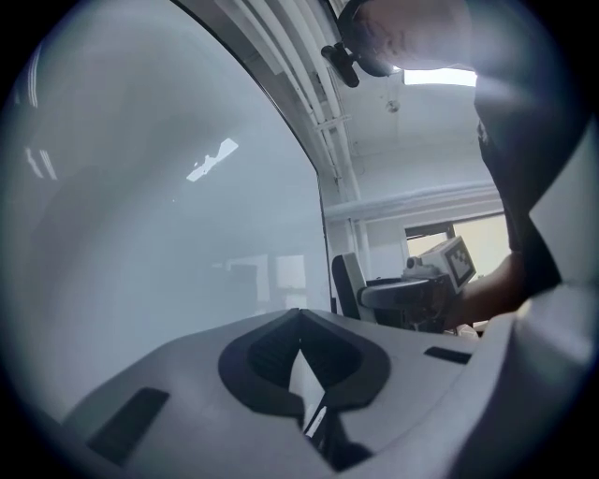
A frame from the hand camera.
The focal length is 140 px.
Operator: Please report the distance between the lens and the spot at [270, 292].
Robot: 0.2 m
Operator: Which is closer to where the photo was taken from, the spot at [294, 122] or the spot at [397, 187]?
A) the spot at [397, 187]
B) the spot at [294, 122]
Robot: B) the spot at [294, 122]
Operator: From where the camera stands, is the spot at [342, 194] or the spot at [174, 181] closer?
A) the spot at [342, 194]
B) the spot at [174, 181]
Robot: B) the spot at [174, 181]
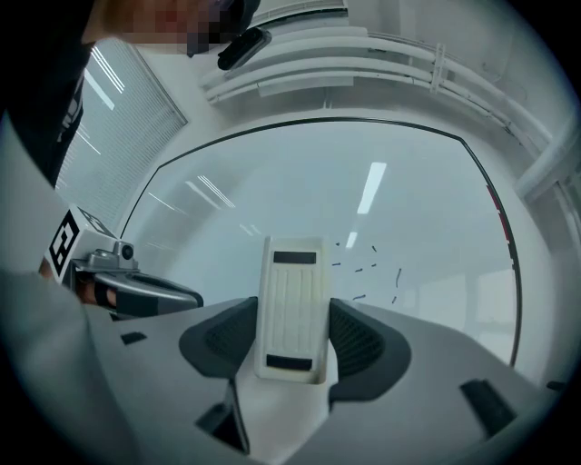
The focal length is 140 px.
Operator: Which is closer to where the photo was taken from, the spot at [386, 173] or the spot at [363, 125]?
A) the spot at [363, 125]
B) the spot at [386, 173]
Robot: B) the spot at [386, 173]
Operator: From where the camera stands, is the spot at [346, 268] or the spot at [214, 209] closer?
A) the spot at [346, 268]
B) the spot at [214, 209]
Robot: A) the spot at [346, 268]
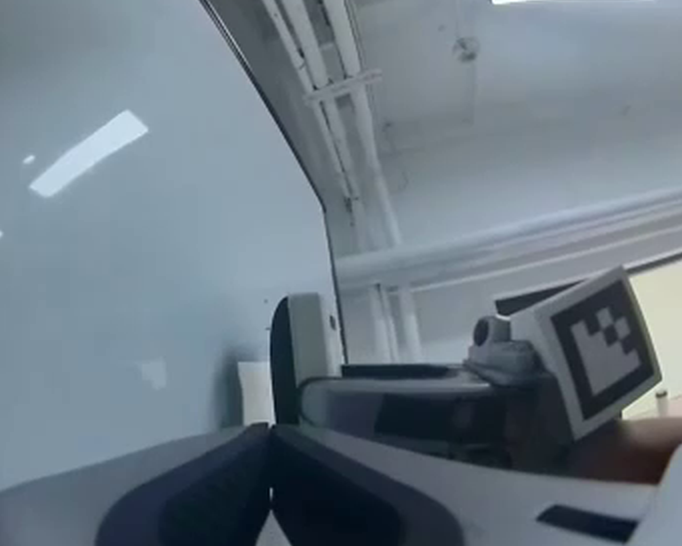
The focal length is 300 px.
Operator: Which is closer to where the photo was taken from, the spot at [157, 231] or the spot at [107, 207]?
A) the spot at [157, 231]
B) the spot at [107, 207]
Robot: B) the spot at [107, 207]
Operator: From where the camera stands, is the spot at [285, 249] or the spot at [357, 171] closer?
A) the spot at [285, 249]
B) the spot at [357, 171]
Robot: A) the spot at [285, 249]
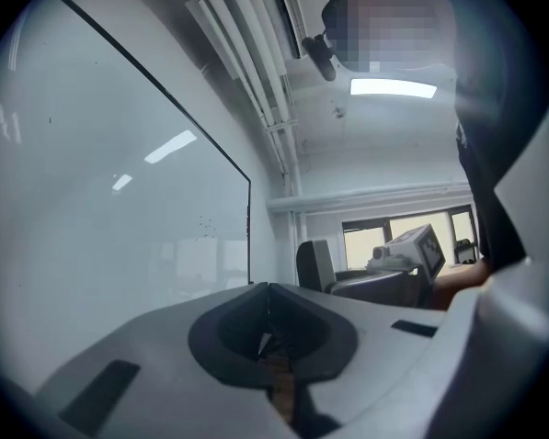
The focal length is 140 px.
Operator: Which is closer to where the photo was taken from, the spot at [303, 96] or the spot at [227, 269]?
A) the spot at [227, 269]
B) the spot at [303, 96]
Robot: A) the spot at [227, 269]
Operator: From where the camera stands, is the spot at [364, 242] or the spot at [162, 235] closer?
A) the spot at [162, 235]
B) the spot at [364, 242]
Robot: A) the spot at [162, 235]
